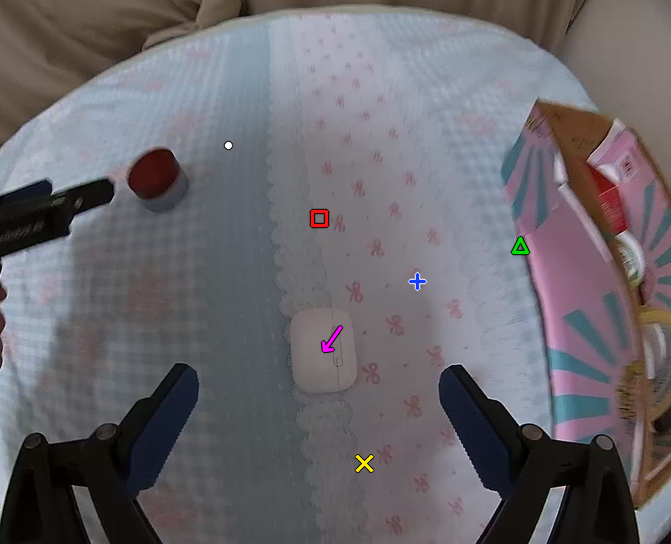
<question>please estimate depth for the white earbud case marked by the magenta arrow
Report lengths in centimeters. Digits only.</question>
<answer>20.2</answer>
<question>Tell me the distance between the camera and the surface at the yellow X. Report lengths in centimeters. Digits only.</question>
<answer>17.8</answer>
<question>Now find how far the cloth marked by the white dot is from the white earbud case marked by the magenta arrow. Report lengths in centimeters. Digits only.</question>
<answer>23.1</answer>
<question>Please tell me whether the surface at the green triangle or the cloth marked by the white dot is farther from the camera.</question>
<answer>cloth marked by the white dot</answer>
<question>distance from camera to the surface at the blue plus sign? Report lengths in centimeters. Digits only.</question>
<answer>22.7</answer>
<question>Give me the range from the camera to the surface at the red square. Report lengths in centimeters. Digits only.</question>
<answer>25.0</answer>
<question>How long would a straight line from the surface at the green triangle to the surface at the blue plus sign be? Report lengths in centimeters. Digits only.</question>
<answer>11.2</answer>
